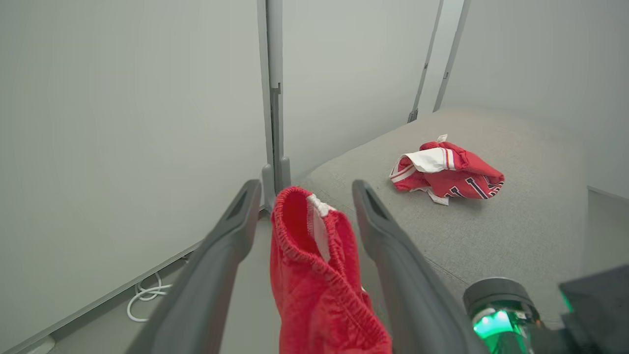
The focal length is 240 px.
In the real scene, the seat and the garment are separated by 0.134 m, point to point.
In reality, the garment is 0.142 m wide.
